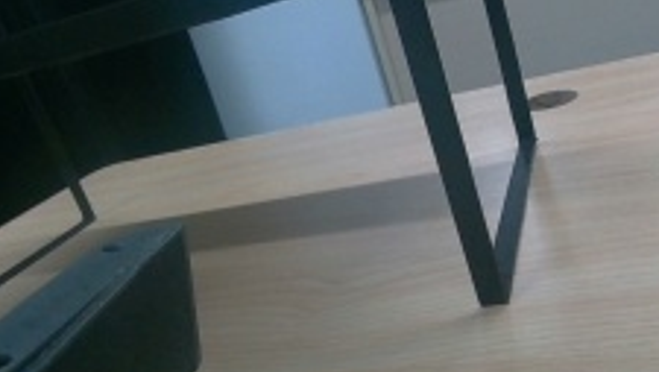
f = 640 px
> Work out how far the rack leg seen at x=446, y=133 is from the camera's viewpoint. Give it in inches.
The depth is 9.0 inches.
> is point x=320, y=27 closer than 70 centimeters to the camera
No.
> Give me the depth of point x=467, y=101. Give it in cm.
I'd estimate 59.8 centimeters.
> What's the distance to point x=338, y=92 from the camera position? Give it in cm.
It's roughly 182.0 centimeters from the lens.
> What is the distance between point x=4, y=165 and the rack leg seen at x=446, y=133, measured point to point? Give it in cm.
They're about 179.2 centimeters apart.
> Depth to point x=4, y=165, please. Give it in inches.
70.6 inches or so.
